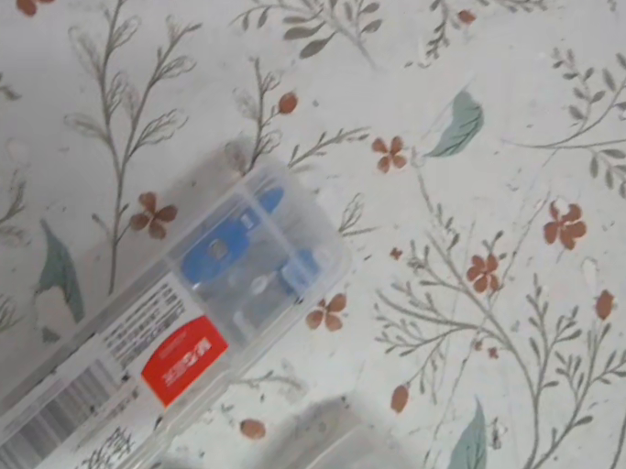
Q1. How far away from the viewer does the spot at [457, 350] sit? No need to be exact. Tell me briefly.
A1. 216 millimetres or so.

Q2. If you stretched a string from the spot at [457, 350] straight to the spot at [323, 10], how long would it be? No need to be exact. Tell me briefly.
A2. Straight line: 116 millimetres.

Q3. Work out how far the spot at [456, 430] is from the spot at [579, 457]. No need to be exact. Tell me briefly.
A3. approx 45 millimetres

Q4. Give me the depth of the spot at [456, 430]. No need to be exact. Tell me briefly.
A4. 213 millimetres from the camera.

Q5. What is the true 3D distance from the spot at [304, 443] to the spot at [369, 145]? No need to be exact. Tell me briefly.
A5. Roughly 93 millimetres.

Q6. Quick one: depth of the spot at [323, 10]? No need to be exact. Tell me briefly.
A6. About 211 millimetres from the camera.

